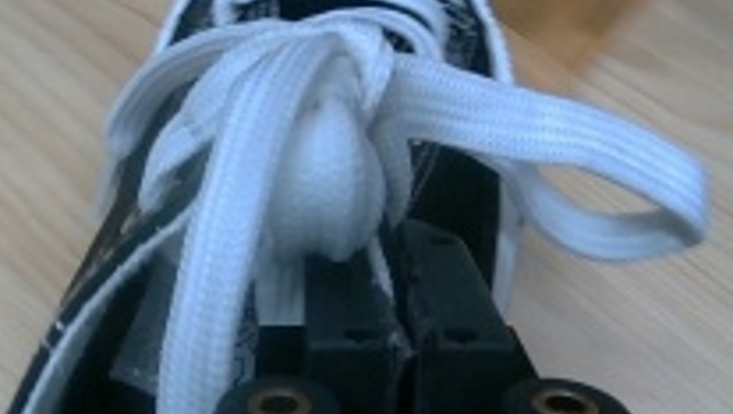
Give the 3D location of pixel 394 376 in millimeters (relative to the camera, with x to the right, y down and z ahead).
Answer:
(3, 18, 81)

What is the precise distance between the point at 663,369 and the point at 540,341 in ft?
0.11

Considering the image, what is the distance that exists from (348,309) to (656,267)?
0.513 ft

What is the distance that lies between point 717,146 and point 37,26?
0.20 m

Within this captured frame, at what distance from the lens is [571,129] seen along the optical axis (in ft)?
0.37

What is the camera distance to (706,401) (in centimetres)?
20.4

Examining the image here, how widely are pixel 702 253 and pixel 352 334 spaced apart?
0.560 feet

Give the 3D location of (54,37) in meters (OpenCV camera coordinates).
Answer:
(-0.091, -0.050, 0.220)

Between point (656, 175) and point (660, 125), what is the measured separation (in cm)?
13.7

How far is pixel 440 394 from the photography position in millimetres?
79

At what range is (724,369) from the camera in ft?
0.69

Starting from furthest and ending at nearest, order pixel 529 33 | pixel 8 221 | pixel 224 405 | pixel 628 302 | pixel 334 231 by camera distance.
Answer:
1. pixel 529 33
2. pixel 628 302
3. pixel 8 221
4. pixel 334 231
5. pixel 224 405

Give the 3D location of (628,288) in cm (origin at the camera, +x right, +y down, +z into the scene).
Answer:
(7.1, 2.2, 21.4)

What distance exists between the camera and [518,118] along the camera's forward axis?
11.1 cm

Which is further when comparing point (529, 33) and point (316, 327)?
point (529, 33)

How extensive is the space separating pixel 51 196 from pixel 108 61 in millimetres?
46

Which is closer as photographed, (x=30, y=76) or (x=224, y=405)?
(x=224, y=405)

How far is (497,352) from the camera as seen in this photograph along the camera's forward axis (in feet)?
0.26

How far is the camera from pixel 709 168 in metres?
0.24

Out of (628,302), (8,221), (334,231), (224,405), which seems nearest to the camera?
(224,405)

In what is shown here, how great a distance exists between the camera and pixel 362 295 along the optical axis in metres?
0.09

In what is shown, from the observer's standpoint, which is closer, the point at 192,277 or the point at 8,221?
the point at 192,277

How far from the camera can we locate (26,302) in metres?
0.18
